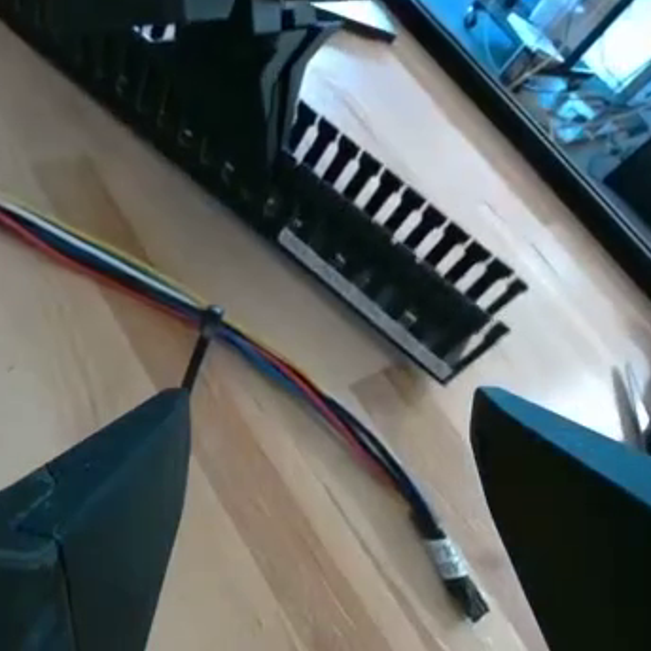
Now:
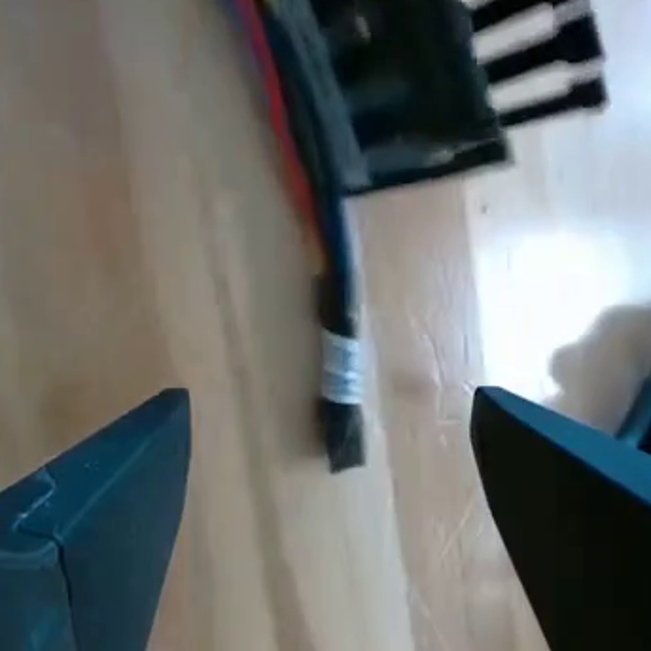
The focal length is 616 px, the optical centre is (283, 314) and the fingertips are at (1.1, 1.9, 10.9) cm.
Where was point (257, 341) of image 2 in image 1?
[394, 563]
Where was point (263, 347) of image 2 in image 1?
[399, 565]
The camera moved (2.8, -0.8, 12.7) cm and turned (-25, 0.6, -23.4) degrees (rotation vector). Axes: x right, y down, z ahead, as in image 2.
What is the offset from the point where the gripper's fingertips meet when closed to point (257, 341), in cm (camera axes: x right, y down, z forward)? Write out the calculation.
Match in image 1: (394, 563)
Lens distortion: small
With the camera's turn undone = (394, 563) rotated by (25, -0.6, 23.4) degrees = (332, 308)
Shift in x = 332 - 257 = 75 px
Pixels from centre = 332 - 283 = 49 px
Depth = (focal length × move right - pixels from centre × move ahead) / shift = (616 × 2.8 - 49 × 12.7) / 75 = (1724.8 - 622.3) / 75 = 1102.5 / 75 = 14.7 cm
Right of the camera = (x - centre x) × depth / focal length = (257 - 283) × 14.7 / 616 = -0.6 cm
Down from the camera = (y - centre y) × depth / focal length = (341 - 314) × 14.7 / 616 = 0.6 cm
From the fingertips = (right, down, depth) - fingertips = (-0.6, 0.6, 14.7) - (1.1, 1.9, 10.9) = (-1.7, -1.3, 3.8) cm
Would closing now pinch that exact spot? no
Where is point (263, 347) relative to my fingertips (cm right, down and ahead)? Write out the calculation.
Match in image 1: (399, 565)
Lens distortion: small
With the camera's turn undone = (399, 565) rotated by (25, -0.6, 23.4) degrees = (335, 312)
Shift in x = 335 - 263 = 72 px
Pixels from centre = 335 - 283 = 52 px
Depth = (focal length × move right - pixels from centre × move ahead) / shift = (616 × 2.8 - 52 × 12.7) / 72 = (1724.8 - 660.4) / 72 = 1064.4 / 72 = 14.8 cm
Right of the camera = (x - centre x) × depth / focal length = (263 - 283) × 14.8 / 616 = -0.5 cm
Down from the camera = (y - centre y) × depth / focal length = (347 - 314) × 14.8 / 616 = 0.8 cm
From the fingertips = (right, down, depth) - fingertips = (-0.5, 0.8, 14.8) - (1.1, 1.9, 10.9) = (-1.6, -1.1, 3.9) cm
Would closing now pinch that exact spot? no
